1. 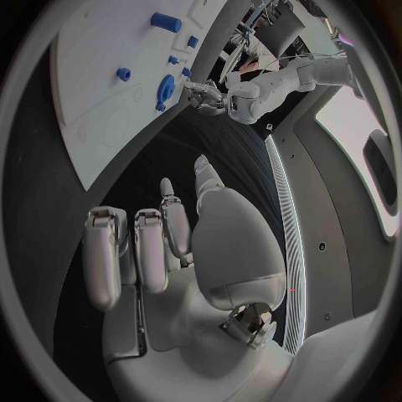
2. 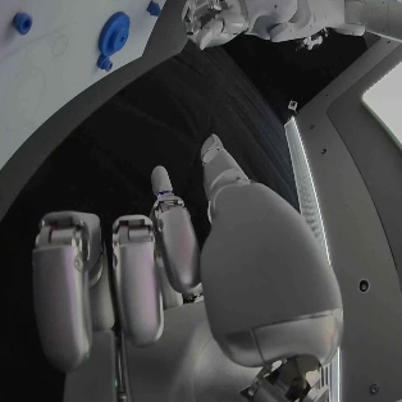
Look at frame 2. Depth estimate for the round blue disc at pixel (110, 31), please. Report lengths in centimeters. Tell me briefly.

18.0 cm from the camera.

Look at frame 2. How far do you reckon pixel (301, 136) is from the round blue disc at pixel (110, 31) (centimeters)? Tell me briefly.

approx 292.1 cm

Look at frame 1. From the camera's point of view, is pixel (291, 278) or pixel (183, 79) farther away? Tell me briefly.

Pixel (291, 278) is the farther one.

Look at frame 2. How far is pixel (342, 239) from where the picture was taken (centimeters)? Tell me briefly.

112.8 cm from the camera.

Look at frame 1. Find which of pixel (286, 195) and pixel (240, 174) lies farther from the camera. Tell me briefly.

Pixel (286, 195), I'd say.

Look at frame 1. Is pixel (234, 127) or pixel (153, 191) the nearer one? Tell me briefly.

That would be pixel (153, 191).

